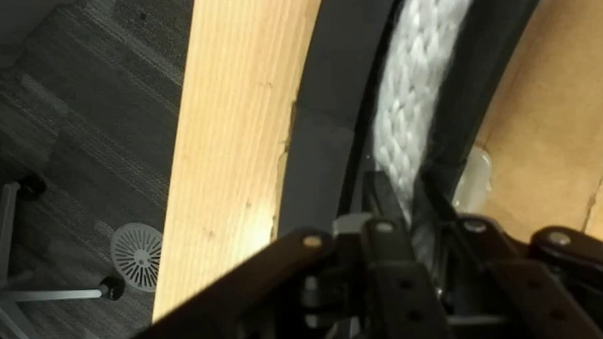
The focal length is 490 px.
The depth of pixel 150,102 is 129.6cm.
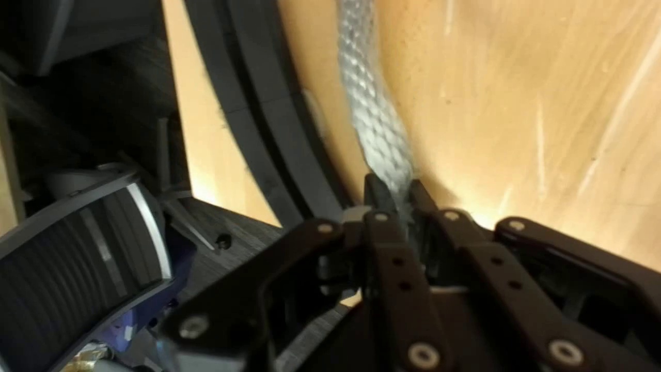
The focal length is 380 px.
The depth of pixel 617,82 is 24.1cm.
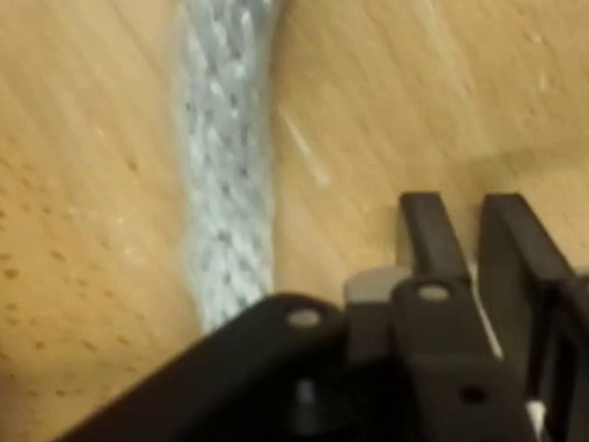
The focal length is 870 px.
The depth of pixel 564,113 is 15.9cm.
